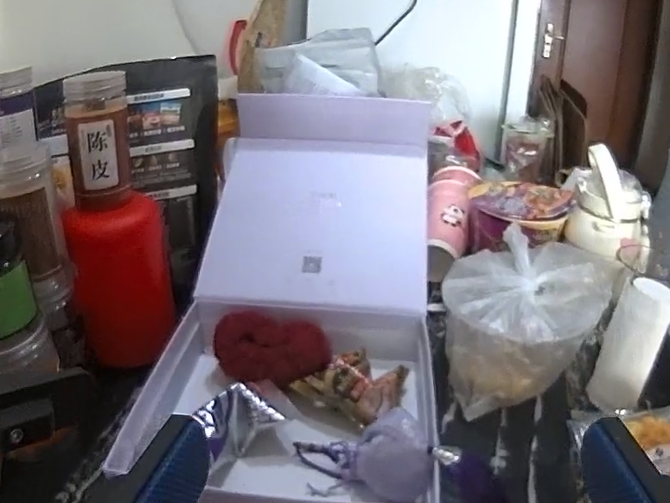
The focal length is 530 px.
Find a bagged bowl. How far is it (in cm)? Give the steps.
Pixel: (520, 322)
Opposite edges: (443, 299), (577, 357)
Size in the image = √((577 - 443)² + (357 - 299)²) = 146 px
True size ≈ 12.8 cm
Depth = focal length · true size / size in the image = 530 · 12.8 / 146 = 46.5 cm
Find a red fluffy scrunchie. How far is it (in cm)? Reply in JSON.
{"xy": [269, 344], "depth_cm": 45.0}
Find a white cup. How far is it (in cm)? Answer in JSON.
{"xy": [632, 339], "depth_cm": 42.8}
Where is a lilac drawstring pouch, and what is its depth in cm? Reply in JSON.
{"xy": [394, 465], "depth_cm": 34.0}
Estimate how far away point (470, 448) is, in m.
0.423
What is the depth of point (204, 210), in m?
0.550
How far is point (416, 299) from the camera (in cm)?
49.9
